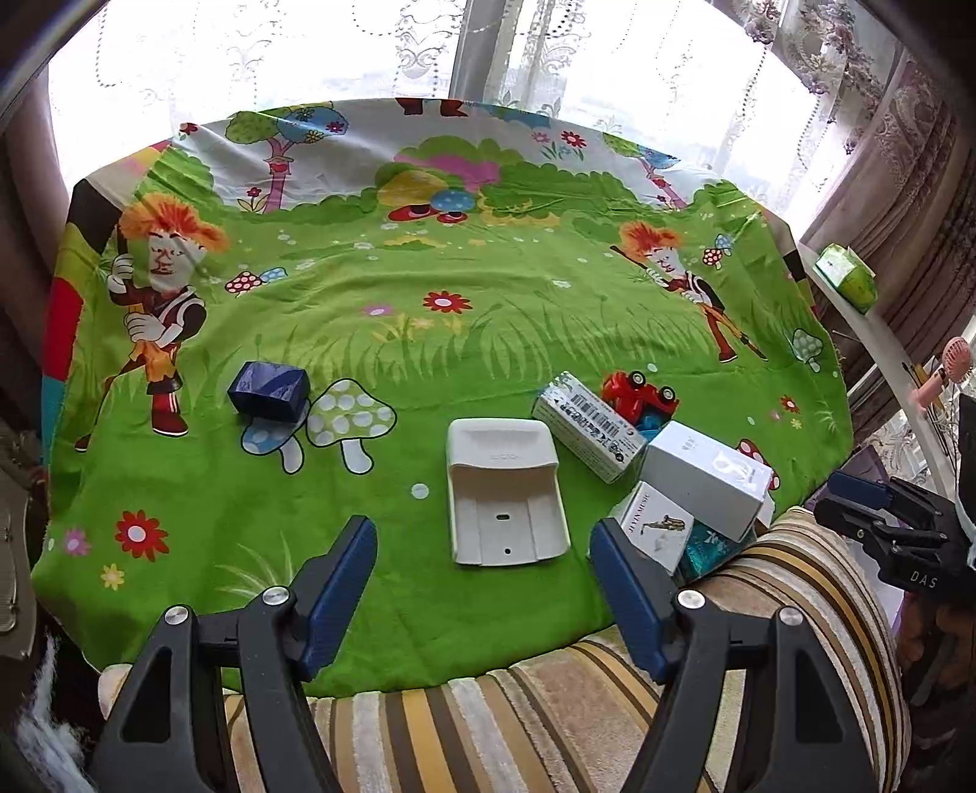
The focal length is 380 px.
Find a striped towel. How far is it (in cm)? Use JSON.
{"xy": [554, 722], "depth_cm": 11.0}
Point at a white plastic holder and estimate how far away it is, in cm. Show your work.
Location: (503, 485)
Edges: (504, 418), (512, 565)
Apparent span = √((512 - 504)² + (565 - 418)²) = 147 px
Real span ≈ 8.5 cm
Depth = focal length · real span / apparent span = 380 · 8.5 / 147 = 22.0 cm
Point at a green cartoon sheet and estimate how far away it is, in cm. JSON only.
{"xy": [438, 257], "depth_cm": 35.5}
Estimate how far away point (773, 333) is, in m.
0.378
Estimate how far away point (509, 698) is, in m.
0.126
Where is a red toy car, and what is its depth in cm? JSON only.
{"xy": [625, 392], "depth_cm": 24.9}
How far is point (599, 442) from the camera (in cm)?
22.5
